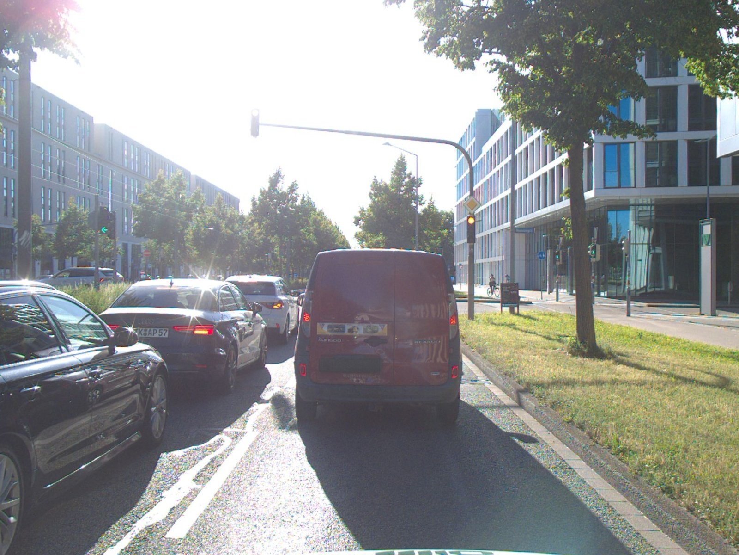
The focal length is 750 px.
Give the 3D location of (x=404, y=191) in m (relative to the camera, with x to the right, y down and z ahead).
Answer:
(3.26, -7.51, 68.43)

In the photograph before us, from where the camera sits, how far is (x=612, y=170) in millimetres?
49599

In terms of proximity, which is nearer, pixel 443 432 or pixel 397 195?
pixel 443 432

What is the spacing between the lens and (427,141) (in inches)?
926

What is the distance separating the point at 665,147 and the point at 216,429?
47.0 meters

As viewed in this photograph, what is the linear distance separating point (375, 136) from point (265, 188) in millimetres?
49580

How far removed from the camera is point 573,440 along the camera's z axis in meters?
6.96

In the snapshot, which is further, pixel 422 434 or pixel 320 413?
pixel 320 413

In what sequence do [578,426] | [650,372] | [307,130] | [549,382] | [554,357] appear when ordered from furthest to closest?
[307,130] > [554,357] > [650,372] > [549,382] > [578,426]

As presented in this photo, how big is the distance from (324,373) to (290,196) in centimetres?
6230

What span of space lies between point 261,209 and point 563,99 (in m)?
56.3

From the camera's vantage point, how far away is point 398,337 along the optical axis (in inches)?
294

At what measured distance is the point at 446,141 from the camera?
23504 mm

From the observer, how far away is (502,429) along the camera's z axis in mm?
7640

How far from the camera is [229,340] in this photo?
9.32m

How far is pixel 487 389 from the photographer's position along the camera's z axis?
10511 millimetres

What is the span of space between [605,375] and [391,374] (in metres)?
4.42

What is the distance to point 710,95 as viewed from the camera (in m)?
14.5

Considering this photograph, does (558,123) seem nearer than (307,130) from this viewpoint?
Yes

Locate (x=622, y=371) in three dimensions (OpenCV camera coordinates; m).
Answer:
(3.82, 1.35, 11.13)

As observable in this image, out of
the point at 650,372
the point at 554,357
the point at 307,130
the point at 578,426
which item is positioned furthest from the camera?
the point at 307,130

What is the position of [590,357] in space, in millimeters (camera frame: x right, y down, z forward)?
(3878, 1332, 12969)

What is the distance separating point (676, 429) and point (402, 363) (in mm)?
2634
